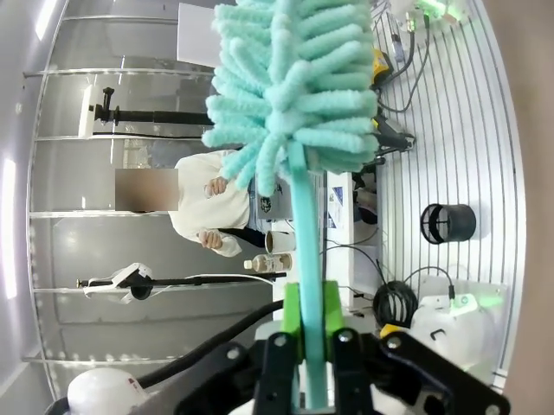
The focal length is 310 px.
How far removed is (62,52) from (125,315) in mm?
2275

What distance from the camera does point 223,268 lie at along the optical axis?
8.117 feet

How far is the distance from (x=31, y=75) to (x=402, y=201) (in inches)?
111.23

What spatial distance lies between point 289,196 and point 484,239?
641mm

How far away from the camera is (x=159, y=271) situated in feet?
7.37

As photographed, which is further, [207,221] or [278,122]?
[207,221]

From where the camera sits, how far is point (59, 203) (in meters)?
1.95

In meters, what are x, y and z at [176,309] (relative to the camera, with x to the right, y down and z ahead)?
(-0.799, 0.755, 2.283)

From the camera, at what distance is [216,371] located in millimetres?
93

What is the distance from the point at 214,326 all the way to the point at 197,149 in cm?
145.4

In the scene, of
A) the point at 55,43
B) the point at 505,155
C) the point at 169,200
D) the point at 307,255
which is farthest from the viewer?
the point at 55,43

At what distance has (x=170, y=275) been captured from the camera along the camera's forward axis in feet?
7.48

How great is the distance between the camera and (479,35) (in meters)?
0.49

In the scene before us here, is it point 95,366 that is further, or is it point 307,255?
point 95,366

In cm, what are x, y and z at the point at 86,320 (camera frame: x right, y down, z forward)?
(-145.6, 81.2, 197.3)

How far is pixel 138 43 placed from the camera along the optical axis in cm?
230.0

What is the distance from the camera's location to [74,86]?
2.02 m

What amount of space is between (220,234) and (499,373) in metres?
1.38

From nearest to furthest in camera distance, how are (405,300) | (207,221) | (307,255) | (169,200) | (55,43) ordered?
1. (307,255)
2. (405,300)
3. (169,200)
4. (207,221)
5. (55,43)

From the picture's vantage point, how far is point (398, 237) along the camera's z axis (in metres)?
0.78

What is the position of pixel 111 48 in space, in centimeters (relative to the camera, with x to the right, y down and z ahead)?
(-145.3, -144.1, 217.9)

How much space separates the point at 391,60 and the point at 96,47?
2543 mm

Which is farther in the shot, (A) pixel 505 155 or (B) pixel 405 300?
(B) pixel 405 300
